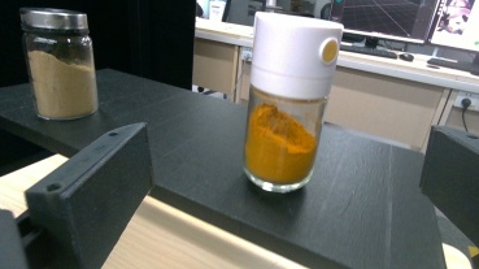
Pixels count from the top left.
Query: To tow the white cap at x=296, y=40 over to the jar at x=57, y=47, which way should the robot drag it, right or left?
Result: left
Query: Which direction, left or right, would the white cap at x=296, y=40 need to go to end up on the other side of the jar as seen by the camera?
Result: left
